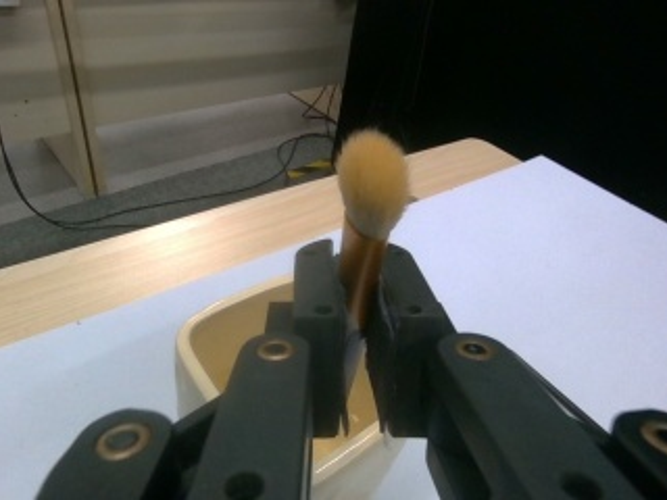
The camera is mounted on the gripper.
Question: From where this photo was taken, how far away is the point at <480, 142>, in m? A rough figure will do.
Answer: I'd estimate 0.68 m.

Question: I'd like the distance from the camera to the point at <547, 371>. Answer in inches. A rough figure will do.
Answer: Its depth is about 13 in.

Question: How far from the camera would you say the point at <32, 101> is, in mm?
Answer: 1109 mm, roughly.

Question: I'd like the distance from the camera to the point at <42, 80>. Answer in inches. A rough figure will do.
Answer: The camera is 43 in from the point at <42, 80>.

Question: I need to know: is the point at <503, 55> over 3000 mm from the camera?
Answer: No

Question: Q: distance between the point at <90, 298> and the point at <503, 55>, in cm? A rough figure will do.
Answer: I'd say 120 cm.

